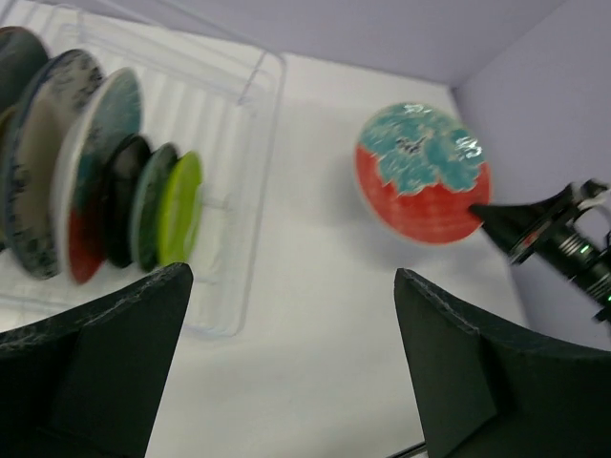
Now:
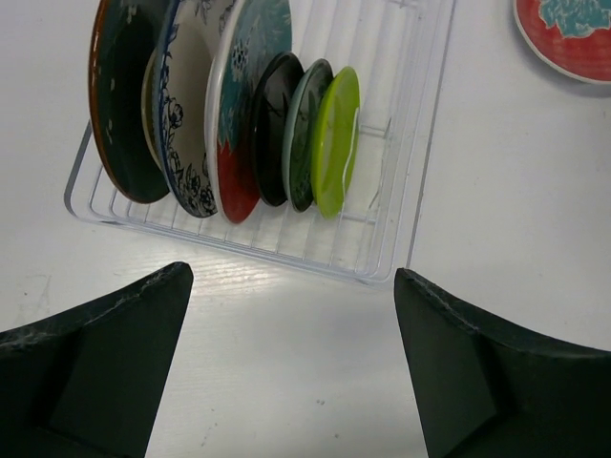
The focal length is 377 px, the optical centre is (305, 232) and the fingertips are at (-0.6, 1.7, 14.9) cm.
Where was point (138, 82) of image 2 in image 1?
out of view
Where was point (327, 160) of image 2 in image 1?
[173, 227]
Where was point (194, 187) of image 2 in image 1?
[32, 250]
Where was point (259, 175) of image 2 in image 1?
[106, 237]
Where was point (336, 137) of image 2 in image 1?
[181, 207]
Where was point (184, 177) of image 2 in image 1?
[23, 240]
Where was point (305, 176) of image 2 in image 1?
[151, 240]
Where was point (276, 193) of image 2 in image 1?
[122, 255]
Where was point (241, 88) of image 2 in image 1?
[92, 160]
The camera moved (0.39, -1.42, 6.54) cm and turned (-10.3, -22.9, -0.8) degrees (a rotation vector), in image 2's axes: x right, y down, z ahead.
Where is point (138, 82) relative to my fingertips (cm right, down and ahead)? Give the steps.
In image 1: out of view, so can't triangulate
Estimated depth ≈ 31.0 cm
Right of the camera ≈ -13.9 cm
Down from the camera ≈ -12.5 cm
Offset = (right, down, depth) - fingertips = (-13.9, -12.5, 31.0) - (-0.6, 1.7, 14.9) = (-13.3, -14.2, 16.1) cm
Between the fingers? no
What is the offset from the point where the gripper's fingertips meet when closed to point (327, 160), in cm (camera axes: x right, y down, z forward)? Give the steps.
In image 1: (173, 227)
Lens distortion: small
Corrected for the turn = (173, 227) rotated by (10.3, 22.9, 0.8) degrees = (329, 159)
Shift in x = 329 - 327 = 2 px, too small to triangulate
Estimated depth ≈ 33.3 cm
Right of the camera = (x - centre x) * depth / focal length = (327 - 305) * 33.3 / 377 = 1.9 cm
Down from the camera = (y - centre y) * depth / focal length = (160 - 232) * 33.3 / 377 = -6.4 cm
Offset = (right, down, depth) - fingertips = (1.9, -6.4, 33.3) - (-0.6, 1.7, 14.9) = (2.5, -8.1, 18.4) cm
Between the fingers? no
